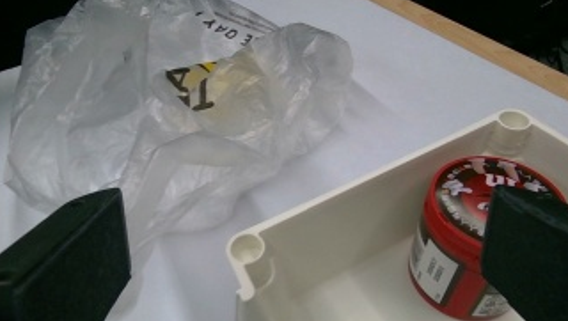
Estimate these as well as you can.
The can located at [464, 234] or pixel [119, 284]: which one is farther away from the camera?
The can located at [464, 234].
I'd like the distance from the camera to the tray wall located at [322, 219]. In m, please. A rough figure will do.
Approx. 0.21 m.
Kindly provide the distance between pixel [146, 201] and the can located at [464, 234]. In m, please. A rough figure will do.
Approx. 0.19 m.
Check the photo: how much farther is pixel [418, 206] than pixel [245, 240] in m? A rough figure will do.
Approx. 0.06 m.
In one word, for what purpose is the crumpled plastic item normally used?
Carrying
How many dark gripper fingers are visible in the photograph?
Two fingers
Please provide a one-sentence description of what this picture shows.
A crumpled, translucent plastic bag lies on a white surface beside an off-white tray holding a red round container, with dark gripper fingers visible at the lower edges.
